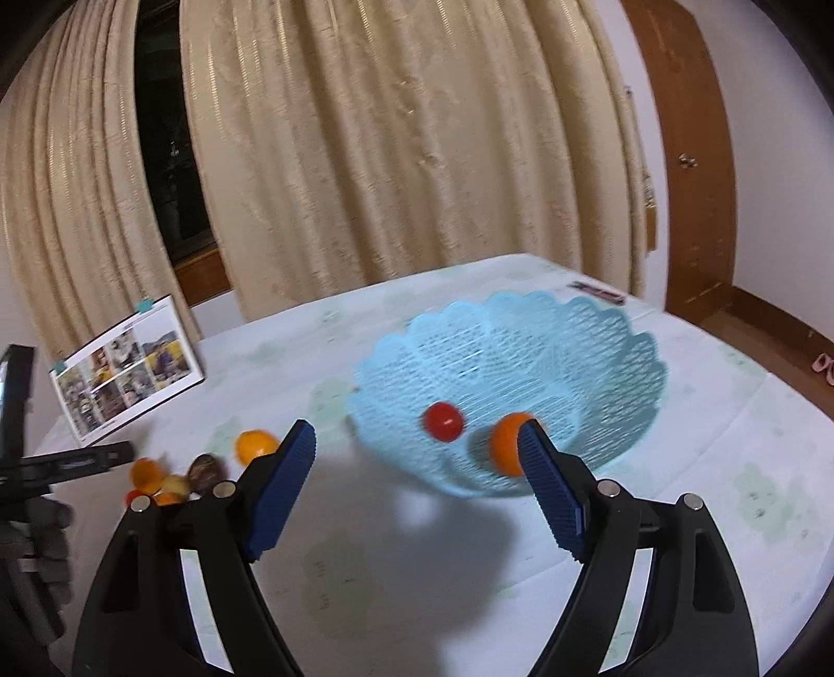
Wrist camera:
Which way, left or right in the camera's view, would the red tomato at <441, 419> move if kicked on the side turned away from the orange fruit at <253, 442>?

left

Scanning the photo from right to left, which object comes up first: the orange fruit at <253, 442> or the red tomato at <441, 419>?

the red tomato

